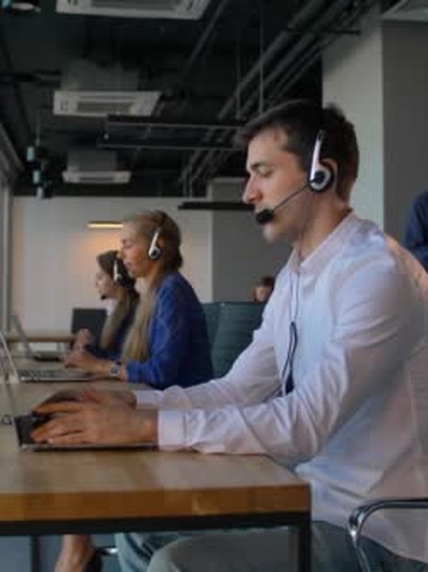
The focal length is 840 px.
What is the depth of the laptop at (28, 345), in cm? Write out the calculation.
Endpoints: (10, 319), (60, 360)
True size ≈ 26.6 cm
Size in pixels = √((60 − 10)² + (360 − 319)²) = 65 px
Depth = focal length × true size / size in pixels = 840 × 26.6 / 65 = 343.8 cm
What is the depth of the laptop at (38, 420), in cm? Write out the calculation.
Endpoints: (18, 444), (155, 444)
True size ≈ 20.6 cm
Size in pixels = 155 − 18 = 137 px
Depth = focal length × true size / size in pixels = 840 × 20.6 / 137 = 126.3 cm
